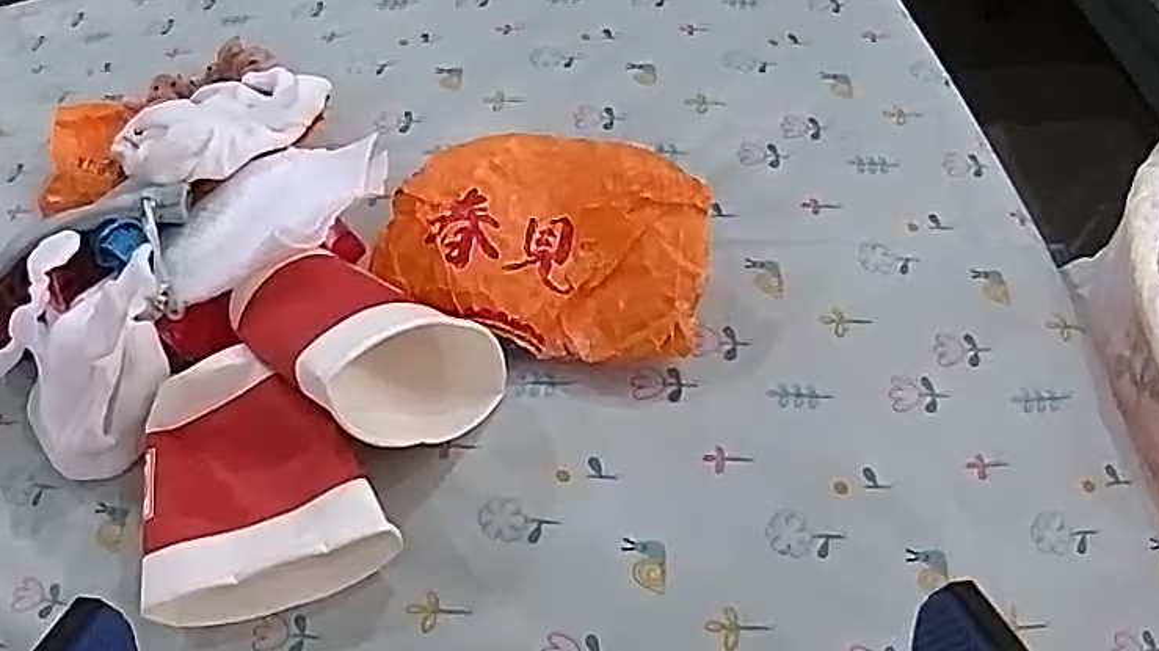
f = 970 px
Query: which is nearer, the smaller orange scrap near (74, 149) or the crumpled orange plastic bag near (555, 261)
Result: I'd say the crumpled orange plastic bag.
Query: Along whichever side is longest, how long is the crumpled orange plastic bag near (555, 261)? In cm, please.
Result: 13.0 centimetres or so.
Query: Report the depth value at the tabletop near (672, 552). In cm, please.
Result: Maybe 31.6 centimetres.
